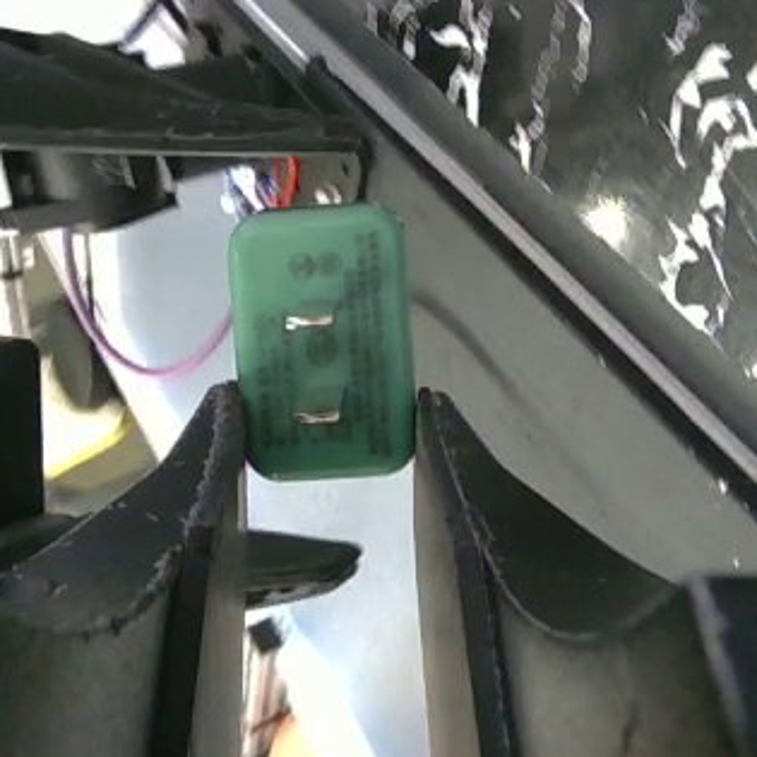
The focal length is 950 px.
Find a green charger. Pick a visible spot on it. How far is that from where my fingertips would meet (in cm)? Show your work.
Where the fingertips would meet: at (337, 404), depth ≈ 14.9 cm
Green charger: at (320, 272), depth ≈ 13.8 cm
Ahead = object depth - fingertip depth = 13.8 - 14.9 = -1.1 cm
Right of the fingertips ≈ -0.2 cm
Down from the fingertips ≈ -2.1 cm
Distance = √(ahead² + right² + down²) = √((-1.1)² + (-0.2)² + (-2.1)²) = 2.4 cm
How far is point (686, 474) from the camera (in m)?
0.332
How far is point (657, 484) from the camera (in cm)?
34.5
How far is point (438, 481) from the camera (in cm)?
10.2
